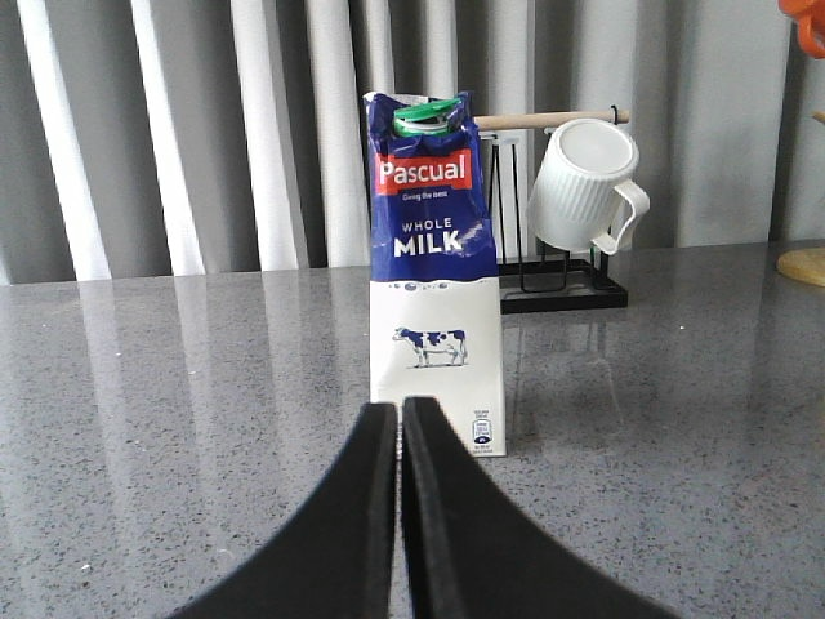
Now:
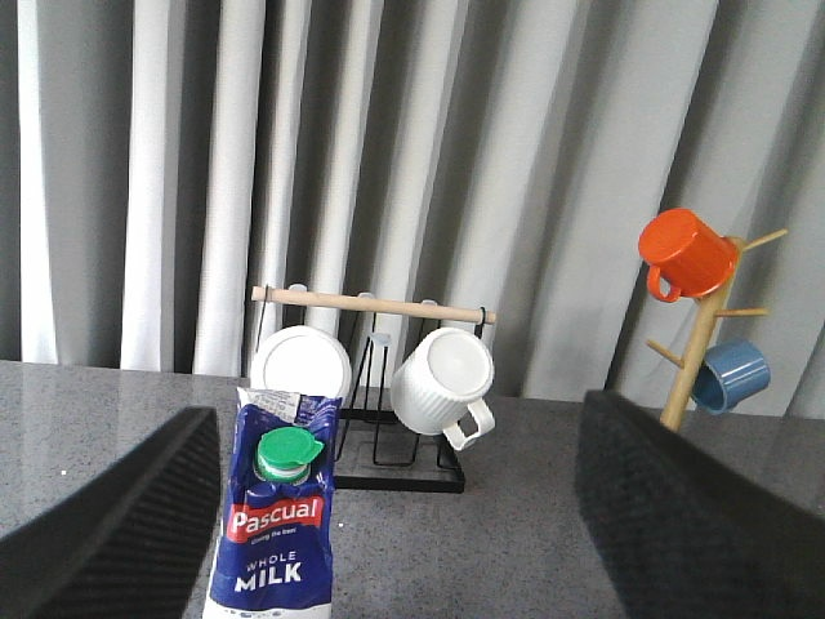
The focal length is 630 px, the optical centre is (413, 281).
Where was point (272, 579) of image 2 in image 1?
[431, 247]
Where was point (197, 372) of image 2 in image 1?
[333, 264]
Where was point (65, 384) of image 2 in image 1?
[214, 282]
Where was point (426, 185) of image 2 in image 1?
[526, 18]
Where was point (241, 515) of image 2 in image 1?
[387, 164]
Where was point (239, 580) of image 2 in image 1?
[397, 242]
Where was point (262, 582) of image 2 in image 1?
[421, 248]
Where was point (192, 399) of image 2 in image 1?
[332, 279]
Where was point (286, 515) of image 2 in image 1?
[434, 175]
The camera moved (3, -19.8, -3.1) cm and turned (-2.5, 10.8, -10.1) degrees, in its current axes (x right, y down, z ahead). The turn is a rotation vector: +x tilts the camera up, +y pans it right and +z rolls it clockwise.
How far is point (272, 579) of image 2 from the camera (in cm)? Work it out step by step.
Match in image 1: (431, 247)
Lens distortion: small
Corrected for the turn = (431, 247) rotated by (2.5, -10.8, 10.1) degrees = (320, 212)
Shift in y = 212 - 579 = -367 px
Pixels from centre = 212 - 281 = -69 px
Depth = (focal length × move down - pixels from centre × move ahead) / shift = (630 × (-19.8) - (-69) × (-3.1)) / (-367) = (-12474 - 213.9) / (-367) = -12687.9 / (-367) = 34.6 cm
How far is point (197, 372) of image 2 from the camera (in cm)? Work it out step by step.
Match in image 1: (333, 264)
Lens distortion: small
Corrected for the turn = (333, 264) rotated by (2.5, -10.8, 10.1) degrees = (215, 210)
Shift in y = 210 - 372 = -162 px
Pixels from centre = 210 - 281 = -71 px
Depth = (focal length × move down - pixels from centre × move ahead) / shift = (630 × (-19.8) - (-71) × (-3.1)) / (-162) = (-12474 - 220.1) / (-162) = -12694.1 / (-162) = 78.4 cm
